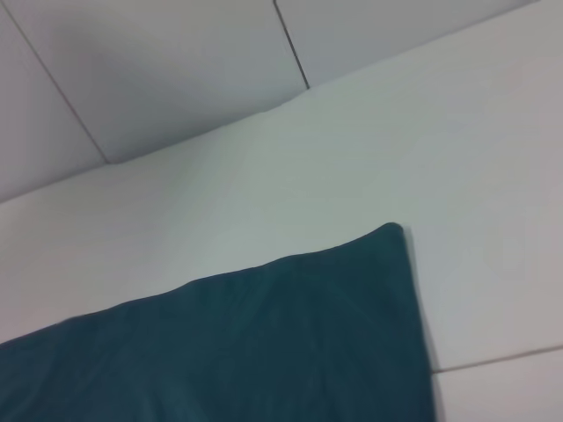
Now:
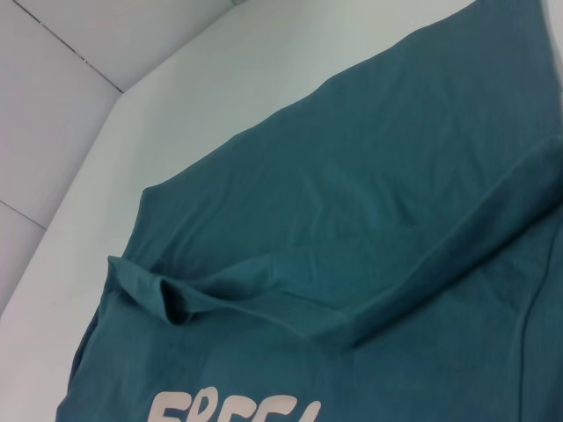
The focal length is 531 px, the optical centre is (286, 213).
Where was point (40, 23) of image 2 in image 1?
out of view
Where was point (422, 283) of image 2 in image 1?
out of view
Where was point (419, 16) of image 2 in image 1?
[293, 240]
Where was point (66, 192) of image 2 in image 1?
out of view
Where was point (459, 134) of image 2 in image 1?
[324, 398]
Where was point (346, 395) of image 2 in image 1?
out of view
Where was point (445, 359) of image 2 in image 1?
out of view
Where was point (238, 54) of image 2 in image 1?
[99, 216]
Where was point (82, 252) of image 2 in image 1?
out of view
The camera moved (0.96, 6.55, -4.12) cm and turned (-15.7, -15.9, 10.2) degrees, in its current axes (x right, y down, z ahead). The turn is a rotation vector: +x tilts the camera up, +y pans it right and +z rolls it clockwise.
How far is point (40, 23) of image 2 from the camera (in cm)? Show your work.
Match in image 1: out of view, so can't triangulate
Depth ≈ 109.3 cm
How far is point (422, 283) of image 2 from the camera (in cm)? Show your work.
Match in image 1: out of view, so can't triangulate
Depth ≈ 31.4 cm
